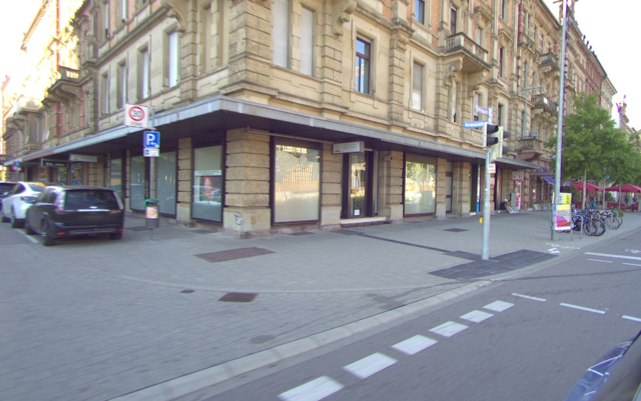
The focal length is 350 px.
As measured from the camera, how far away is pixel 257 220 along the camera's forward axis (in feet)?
34.0

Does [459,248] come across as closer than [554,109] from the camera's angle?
Yes

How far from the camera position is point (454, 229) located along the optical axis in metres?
13.4

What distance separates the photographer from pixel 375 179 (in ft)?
48.2

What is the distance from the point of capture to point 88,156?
19.1 meters

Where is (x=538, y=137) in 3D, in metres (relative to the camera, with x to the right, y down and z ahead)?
(16.39, -4.54, 26.25)

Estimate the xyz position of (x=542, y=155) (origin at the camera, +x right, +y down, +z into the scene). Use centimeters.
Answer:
(1726, -337, 2719)

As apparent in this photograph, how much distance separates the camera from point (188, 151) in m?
12.3

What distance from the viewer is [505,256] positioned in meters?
8.49

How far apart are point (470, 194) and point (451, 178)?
155 centimetres

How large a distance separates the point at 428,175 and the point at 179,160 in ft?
38.0

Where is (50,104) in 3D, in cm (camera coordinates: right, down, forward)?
(-2118, -726, 2716)

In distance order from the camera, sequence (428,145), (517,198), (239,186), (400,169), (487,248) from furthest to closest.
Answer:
(517,198), (400,169), (428,145), (239,186), (487,248)

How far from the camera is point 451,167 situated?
20.0 m

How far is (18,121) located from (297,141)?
137 feet

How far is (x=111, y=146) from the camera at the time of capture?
1630 cm

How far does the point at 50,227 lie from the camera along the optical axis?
8.51m

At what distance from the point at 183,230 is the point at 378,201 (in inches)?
325

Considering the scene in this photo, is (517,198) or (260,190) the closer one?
(260,190)

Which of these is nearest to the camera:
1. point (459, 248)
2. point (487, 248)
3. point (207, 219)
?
point (487, 248)

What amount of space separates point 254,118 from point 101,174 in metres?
15.5

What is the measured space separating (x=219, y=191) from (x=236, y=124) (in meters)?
2.39

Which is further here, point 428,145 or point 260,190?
point 428,145
